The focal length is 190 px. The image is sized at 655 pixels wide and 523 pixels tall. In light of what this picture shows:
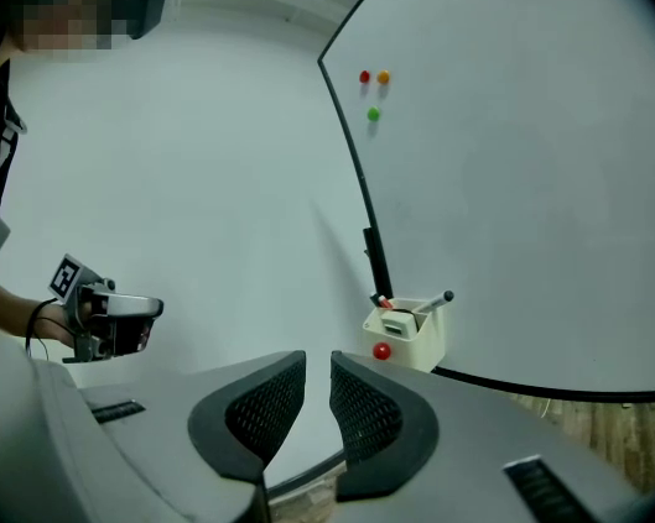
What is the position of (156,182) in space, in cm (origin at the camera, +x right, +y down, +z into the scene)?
(-63.1, -29.1, 50.6)

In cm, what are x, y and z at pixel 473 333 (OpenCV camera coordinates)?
(23.8, 11.8, 25.2)

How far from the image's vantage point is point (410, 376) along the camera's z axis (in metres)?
0.075

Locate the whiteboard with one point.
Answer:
(541,163)

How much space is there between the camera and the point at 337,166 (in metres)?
0.970

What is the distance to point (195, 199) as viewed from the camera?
1.909ft

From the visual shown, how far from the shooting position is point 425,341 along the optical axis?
0.262 metres

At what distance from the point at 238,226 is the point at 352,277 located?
570 millimetres

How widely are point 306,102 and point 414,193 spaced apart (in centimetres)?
109.4

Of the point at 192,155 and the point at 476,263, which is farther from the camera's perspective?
the point at 192,155

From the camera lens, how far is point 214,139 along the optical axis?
0.634 metres

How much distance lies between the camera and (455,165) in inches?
9.14

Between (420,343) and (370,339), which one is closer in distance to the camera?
(420,343)

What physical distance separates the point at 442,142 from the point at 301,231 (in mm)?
640

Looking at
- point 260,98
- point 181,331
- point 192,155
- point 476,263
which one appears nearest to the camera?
point 476,263

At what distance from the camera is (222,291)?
60.4 cm

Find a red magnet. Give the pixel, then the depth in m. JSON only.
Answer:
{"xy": [383, 352], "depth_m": 0.283}

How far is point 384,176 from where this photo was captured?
35.1cm

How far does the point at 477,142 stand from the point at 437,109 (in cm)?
8.8

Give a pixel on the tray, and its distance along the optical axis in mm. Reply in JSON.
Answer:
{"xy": [414, 335], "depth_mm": 257}
